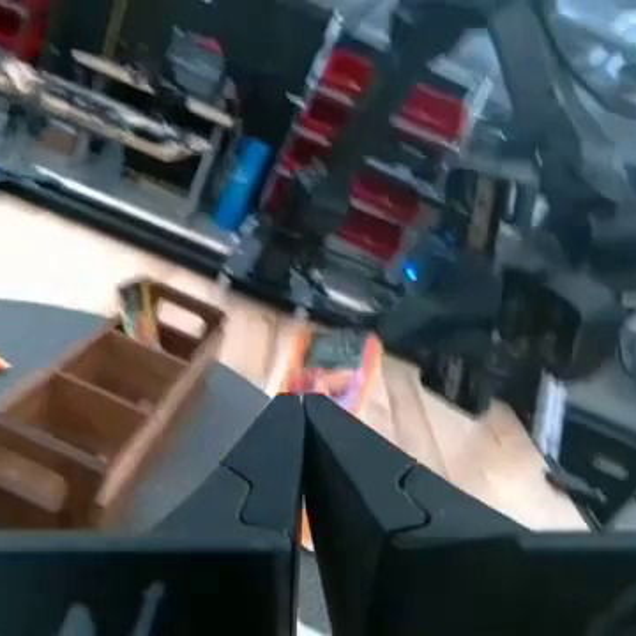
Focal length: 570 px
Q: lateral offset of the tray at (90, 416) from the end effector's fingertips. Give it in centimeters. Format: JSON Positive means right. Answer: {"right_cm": -11}
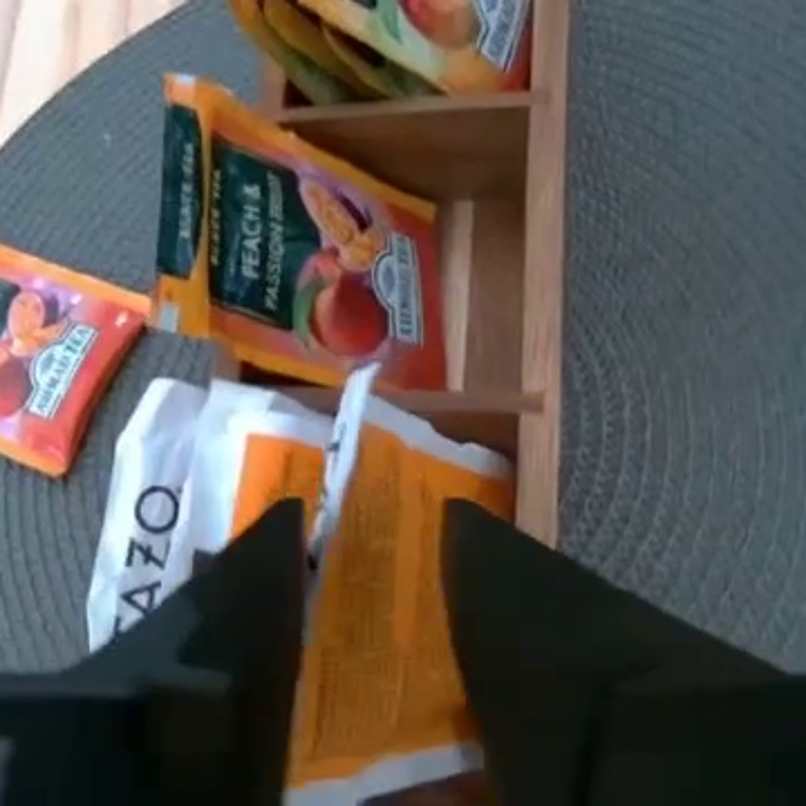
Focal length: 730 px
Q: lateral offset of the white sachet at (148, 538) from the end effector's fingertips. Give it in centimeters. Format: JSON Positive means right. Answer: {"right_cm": -4}
